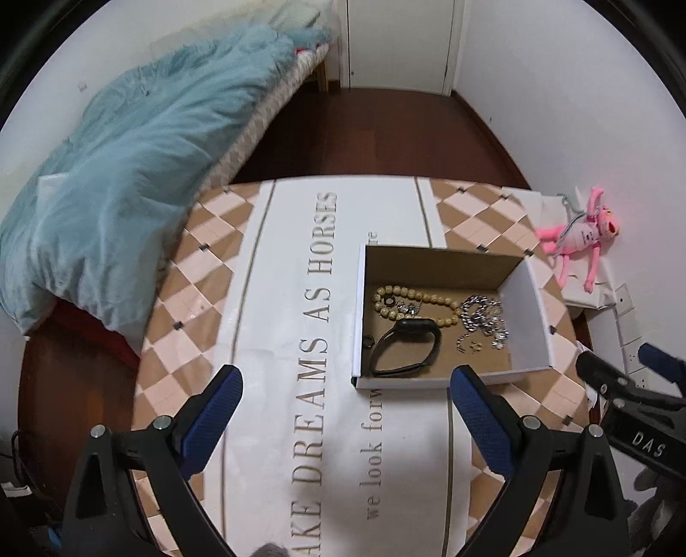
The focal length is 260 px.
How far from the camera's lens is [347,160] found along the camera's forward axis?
44.10 inches

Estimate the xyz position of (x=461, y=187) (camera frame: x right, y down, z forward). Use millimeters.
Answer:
(188, -168, 374)

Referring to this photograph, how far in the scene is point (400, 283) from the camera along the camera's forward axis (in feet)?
0.930

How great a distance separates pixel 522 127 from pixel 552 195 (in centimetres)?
41.6

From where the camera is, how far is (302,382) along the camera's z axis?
0.243 meters

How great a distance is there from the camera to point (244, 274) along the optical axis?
30.4 centimetres

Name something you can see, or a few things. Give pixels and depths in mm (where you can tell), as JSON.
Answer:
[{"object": "teal blanket", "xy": [129, 180]}, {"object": "dark wooden floor", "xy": [386, 137], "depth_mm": 1229}, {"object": "bed", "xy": [266, 116], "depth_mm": 600}]

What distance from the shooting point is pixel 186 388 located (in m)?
0.236

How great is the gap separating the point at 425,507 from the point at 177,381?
29.1cm

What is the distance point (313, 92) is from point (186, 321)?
210.9 centimetres

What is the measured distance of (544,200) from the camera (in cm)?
67.4

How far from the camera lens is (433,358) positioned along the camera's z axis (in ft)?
0.817

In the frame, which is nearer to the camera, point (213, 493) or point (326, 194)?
point (213, 493)

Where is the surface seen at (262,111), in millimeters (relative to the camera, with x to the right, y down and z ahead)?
(-230, -504, 584)

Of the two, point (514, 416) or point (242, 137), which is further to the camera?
point (242, 137)

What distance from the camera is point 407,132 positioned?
126.7 cm

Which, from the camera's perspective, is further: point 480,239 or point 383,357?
point 480,239

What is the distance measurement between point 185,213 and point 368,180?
0.970 ft
